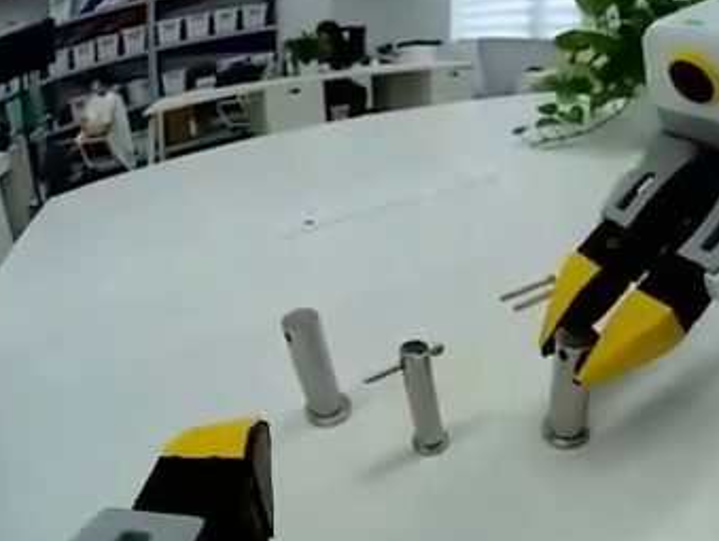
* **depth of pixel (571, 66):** 0.71 meters
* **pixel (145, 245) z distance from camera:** 0.52 meters
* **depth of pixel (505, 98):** 1.23 meters
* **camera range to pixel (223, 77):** 3.59 meters
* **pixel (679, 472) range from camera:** 0.16 meters
